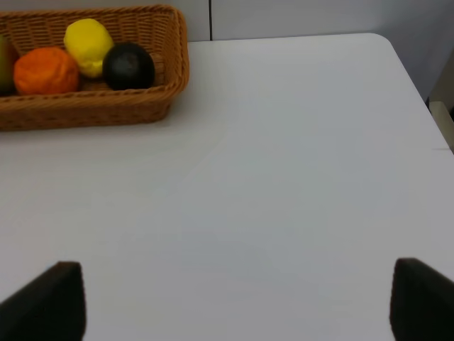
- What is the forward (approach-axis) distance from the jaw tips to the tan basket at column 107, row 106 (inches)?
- 15.0 in.
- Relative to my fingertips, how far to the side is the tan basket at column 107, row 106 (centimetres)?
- Left by 13.9 cm.
